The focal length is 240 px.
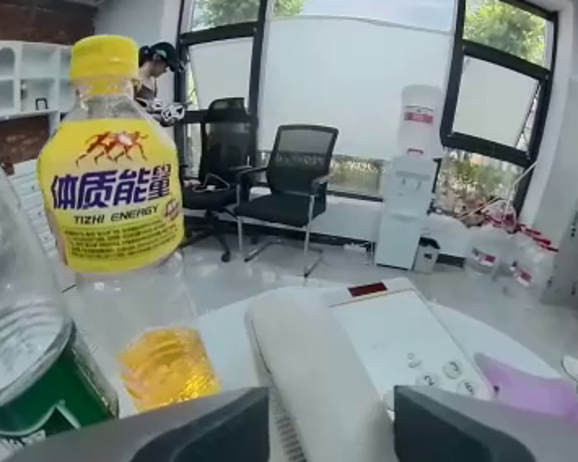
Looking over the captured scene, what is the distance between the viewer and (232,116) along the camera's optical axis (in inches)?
77.80

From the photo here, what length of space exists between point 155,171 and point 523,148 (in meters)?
2.75

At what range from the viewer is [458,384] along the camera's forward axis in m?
0.13

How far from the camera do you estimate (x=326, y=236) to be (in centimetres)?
214.1

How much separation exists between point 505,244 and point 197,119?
3.10 m

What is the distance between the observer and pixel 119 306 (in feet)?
0.35

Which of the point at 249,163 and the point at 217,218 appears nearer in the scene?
the point at 217,218

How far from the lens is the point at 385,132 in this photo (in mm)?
2023

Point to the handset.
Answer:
[326,449]

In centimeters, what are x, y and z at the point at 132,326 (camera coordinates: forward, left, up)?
(11.2, 8.2, -4.6)

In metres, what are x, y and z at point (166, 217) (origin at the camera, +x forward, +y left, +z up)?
(0.111, 0.056, 0.007)

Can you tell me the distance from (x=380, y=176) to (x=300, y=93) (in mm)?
1054

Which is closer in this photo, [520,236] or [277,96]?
[520,236]

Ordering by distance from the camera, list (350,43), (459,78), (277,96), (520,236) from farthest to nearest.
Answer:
(277,96) → (350,43) → (459,78) → (520,236)

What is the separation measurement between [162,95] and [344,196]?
208.8 cm

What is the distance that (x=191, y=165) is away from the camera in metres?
2.80

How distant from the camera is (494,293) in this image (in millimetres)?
1417

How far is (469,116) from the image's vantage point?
173.7cm
